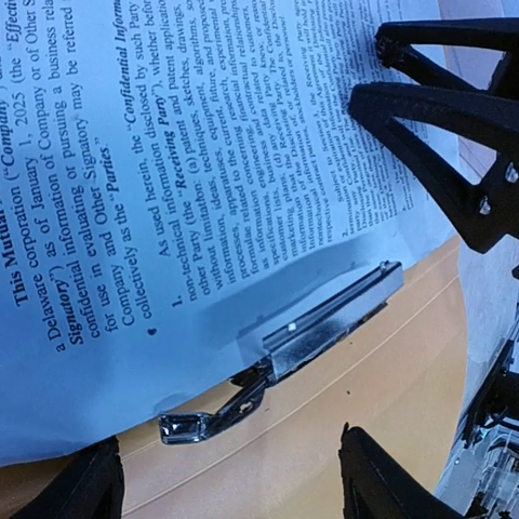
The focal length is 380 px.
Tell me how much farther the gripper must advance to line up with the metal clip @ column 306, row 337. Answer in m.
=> About 0.03 m
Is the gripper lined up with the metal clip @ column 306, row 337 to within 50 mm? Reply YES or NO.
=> YES
